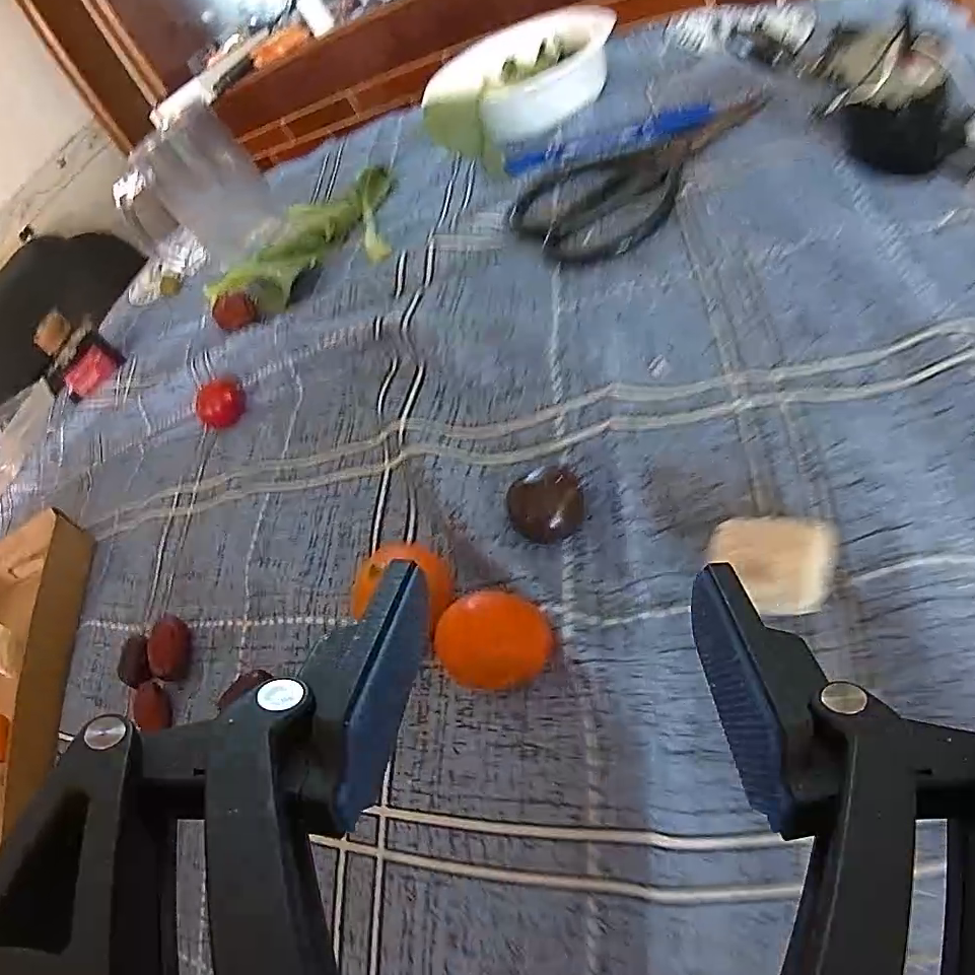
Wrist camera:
If you're looking at the pale chunk in the image and want to look at the dark fruit at pixel (547, 505) next, which way do you shift your gaze, left or right?
(a) right
(b) left
(b)

If you trim the photo inward from its right edge, which gets cut off first, the pale chunk or the dark fruit at pixel (547, 505)?
(a) the dark fruit
(b) the pale chunk
(b)

